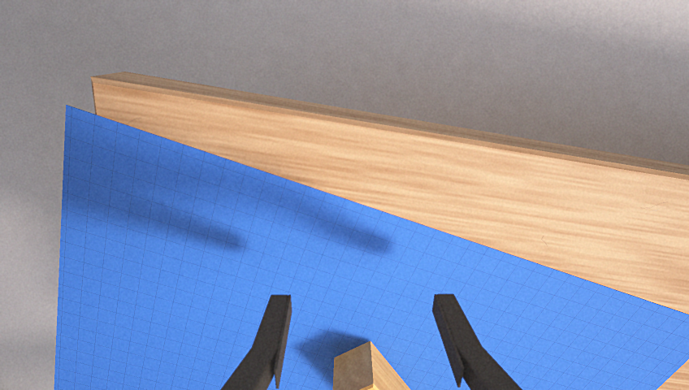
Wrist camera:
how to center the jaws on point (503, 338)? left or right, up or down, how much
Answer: 8.5 centimetres to the right, then 5.3 centimetres down
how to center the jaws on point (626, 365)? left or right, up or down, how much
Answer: 16.4 centimetres to the right, then 7.4 centimetres down
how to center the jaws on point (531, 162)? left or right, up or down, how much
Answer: 7.9 centimetres to the right, then 5.5 centimetres up
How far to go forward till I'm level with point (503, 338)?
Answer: 2.9 centimetres
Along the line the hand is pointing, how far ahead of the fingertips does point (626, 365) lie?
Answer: 2.7 centimetres
